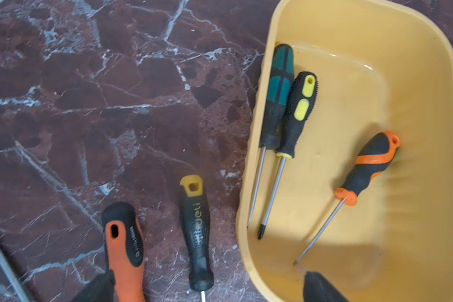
Copying the photo's arrangement of the black-and-yellow screwdriver at pixel (305, 85) and the short orange-black screwdriver at pixel (379, 151) onto a shelf, which side would the black-and-yellow screwdriver at pixel (305, 85) occupy, left or right?
Options: right | left
Answer:
left
Pulling the orange-and-black screwdriver at pixel (123, 231) to centre it in the picture: is the leading edge its right or left side?
Options: left | right
Answer:
right
To keep a tool well away from the orange-and-black screwdriver at pixel (123, 231), on which side of the short orange-black screwdriver at pixel (379, 151) should it wait, left or right in the image?
Options: left | right
Answer:
right
Which side of the gripper, left or right, faces away from the black-and-yellow screwdriver at pixel (305, 85) in the camera image?
Options: left | right
Answer:
left
